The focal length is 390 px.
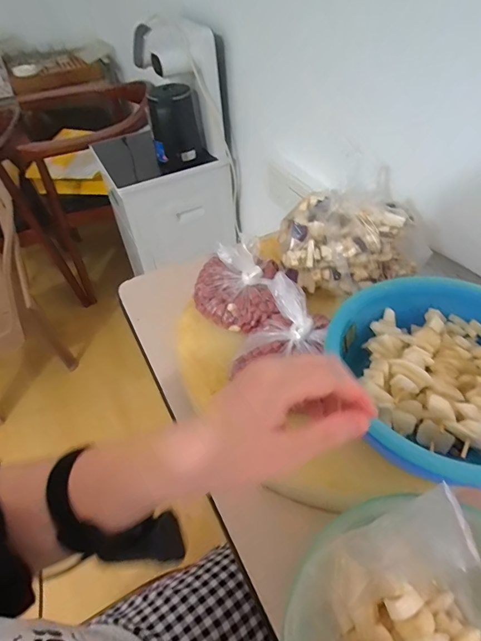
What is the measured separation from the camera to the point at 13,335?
1.210m

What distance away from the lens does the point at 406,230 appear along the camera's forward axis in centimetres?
48.3

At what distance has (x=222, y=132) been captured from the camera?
1055mm

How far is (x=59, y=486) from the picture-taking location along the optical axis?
29.0cm

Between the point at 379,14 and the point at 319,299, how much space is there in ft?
3.134

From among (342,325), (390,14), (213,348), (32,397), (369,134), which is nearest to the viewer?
(342,325)

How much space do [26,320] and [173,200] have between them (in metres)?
0.684

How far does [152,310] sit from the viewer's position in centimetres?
61.2

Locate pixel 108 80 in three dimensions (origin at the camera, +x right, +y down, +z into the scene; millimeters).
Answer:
(-636, -1158, 1893)

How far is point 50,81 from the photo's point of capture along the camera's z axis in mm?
1882

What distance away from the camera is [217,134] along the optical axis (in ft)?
3.437

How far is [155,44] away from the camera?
972mm

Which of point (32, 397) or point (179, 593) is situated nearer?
point (179, 593)

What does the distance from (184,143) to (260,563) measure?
3.147 ft

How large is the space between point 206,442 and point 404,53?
1.241 meters

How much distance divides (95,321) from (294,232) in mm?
1408

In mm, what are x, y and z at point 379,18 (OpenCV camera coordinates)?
(366, -797, 1034)

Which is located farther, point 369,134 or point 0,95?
point 0,95

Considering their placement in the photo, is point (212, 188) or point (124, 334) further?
point (124, 334)

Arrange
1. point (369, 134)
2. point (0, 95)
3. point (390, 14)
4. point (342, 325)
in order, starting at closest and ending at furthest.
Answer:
point (342, 325), point (390, 14), point (369, 134), point (0, 95)

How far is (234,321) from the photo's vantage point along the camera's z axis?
481mm

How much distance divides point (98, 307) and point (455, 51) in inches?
60.68

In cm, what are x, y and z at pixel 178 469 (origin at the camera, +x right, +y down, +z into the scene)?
(-3.8, 9.1, 24.0)
